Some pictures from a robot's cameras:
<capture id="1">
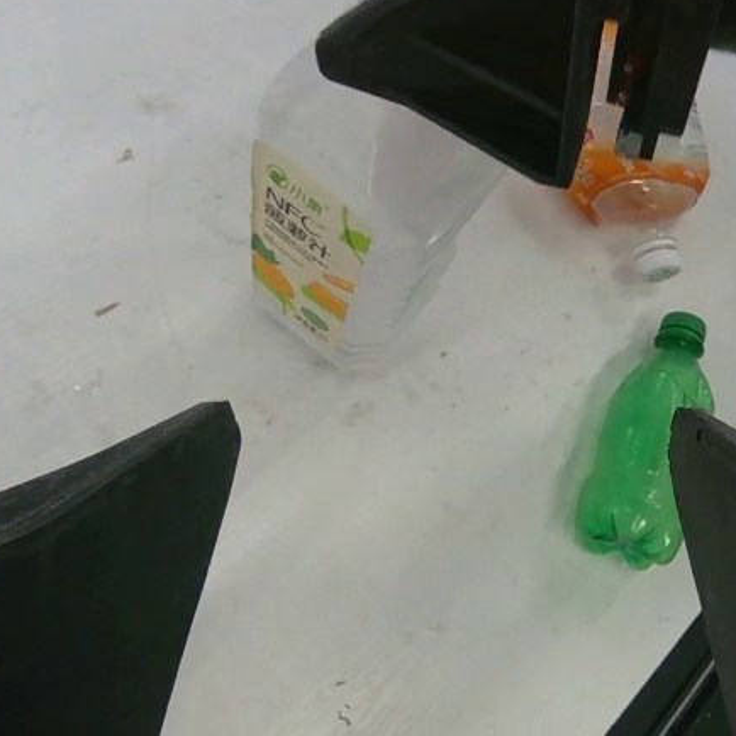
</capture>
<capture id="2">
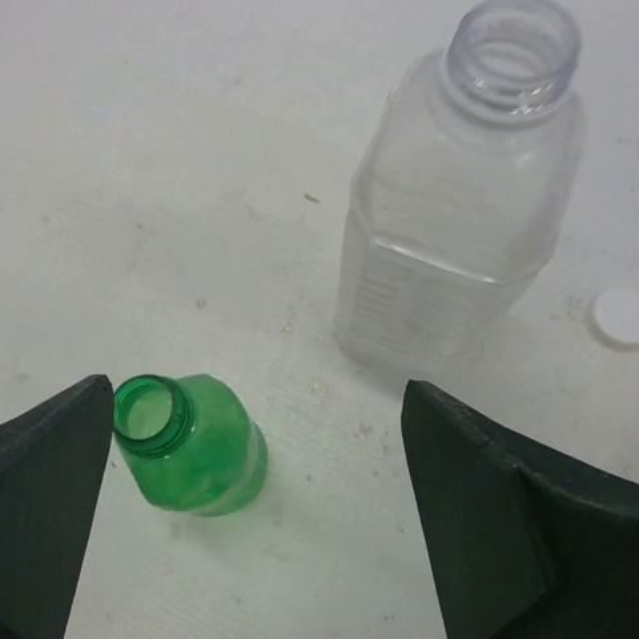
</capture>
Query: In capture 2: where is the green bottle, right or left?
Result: left
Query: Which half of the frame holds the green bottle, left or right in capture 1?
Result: right
